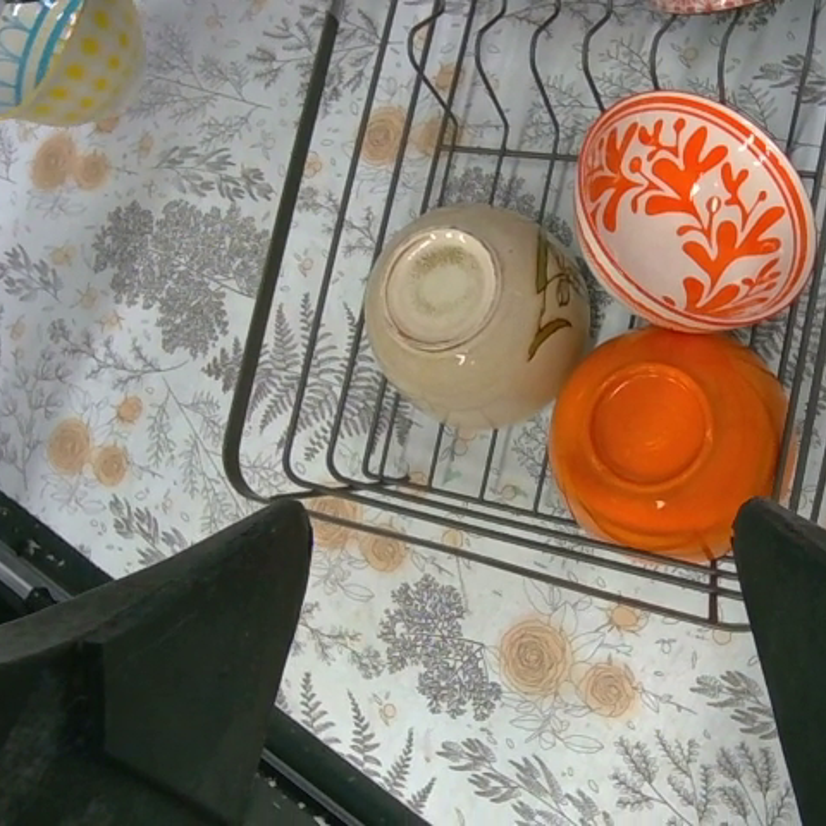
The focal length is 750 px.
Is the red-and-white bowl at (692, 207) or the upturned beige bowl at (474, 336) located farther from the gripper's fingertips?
the red-and-white bowl
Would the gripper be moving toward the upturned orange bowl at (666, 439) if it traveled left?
no
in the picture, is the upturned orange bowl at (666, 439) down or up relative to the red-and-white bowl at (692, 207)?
down
